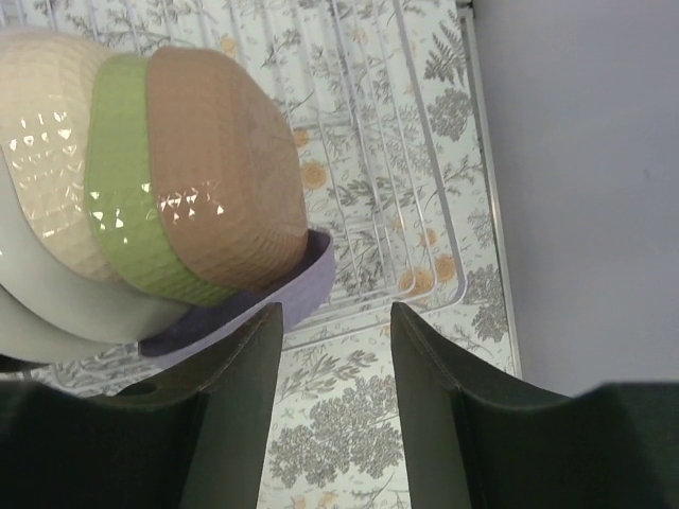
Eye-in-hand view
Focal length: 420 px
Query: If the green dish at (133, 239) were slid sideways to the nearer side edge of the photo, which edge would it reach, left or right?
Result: Left
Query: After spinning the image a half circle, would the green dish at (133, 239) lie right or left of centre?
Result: Right
